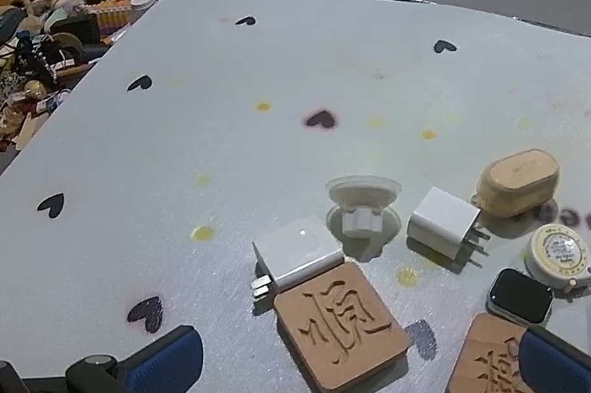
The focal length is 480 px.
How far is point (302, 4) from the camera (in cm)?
59.6
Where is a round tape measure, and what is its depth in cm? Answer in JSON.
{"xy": [555, 253], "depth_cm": 34.1}
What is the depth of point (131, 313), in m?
0.316
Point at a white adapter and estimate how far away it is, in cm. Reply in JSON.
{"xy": [299, 250], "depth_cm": 32.4}
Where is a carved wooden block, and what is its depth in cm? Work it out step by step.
Pixel: (335, 319)
Edge pixels: (296, 350), (381, 301)
Apparent span = √((381 - 296)² + (350 - 301)²) = 98 px
True span ≈ 6.3 cm
Distance = focal length · true span / apparent span = 480 · 6.3 / 98 = 30.9 cm
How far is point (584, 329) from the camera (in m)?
0.321
